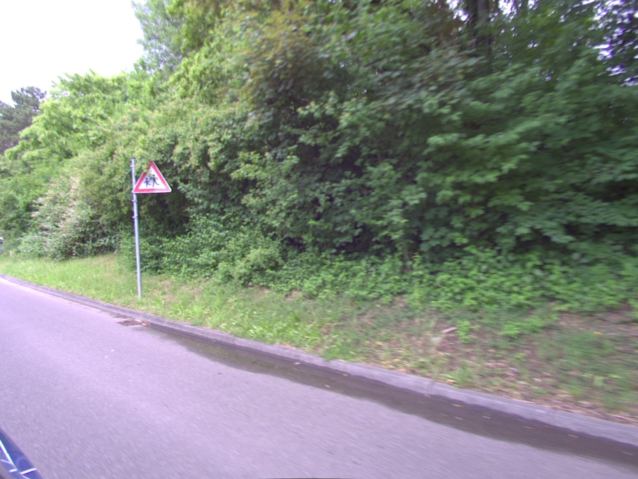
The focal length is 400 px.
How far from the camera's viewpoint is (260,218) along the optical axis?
26.2ft

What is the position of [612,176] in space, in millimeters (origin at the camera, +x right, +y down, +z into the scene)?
(3376, -707, 4641)

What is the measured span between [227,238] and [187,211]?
2655 millimetres

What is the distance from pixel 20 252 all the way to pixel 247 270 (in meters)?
19.4

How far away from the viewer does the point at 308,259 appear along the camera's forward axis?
7.26m

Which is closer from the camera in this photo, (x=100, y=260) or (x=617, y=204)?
(x=617, y=204)

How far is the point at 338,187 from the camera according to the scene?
6.14m

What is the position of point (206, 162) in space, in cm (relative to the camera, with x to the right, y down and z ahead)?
(-223, -147, 781)

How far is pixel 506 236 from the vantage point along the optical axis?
5.45 m

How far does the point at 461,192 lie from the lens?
5157 mm

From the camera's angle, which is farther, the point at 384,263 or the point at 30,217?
the point at 30,217

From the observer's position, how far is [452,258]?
19.2 ft

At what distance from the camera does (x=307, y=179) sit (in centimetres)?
681

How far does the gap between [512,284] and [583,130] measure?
2.10m

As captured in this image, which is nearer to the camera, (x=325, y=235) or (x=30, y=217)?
(x=325, y=235)

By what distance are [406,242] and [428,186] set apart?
103 centimetres

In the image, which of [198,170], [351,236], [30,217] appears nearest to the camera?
[351,236]

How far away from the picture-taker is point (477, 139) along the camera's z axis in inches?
183

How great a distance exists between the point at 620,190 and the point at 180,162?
24.1 feet

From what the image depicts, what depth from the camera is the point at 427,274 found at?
590 cm

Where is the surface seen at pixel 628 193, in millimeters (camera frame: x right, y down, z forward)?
(4160, -595, 5434)

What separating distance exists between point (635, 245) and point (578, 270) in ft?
2.72

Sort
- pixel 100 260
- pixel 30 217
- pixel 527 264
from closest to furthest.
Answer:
1. pixel 527 264
2. pixel 100 260
3. pixel 30 217
